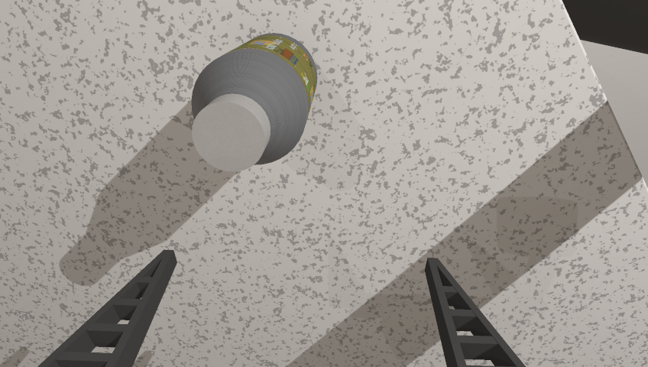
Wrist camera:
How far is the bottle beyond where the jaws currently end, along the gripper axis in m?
0.049 metres.
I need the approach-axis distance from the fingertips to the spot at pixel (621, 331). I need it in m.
0.119 metres.
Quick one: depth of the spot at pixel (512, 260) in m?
0.325 metres.
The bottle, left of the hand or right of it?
Left.
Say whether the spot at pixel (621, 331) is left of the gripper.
No.
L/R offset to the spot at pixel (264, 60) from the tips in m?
Left: 0.020 metres.
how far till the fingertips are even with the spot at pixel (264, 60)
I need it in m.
0.075 metres.
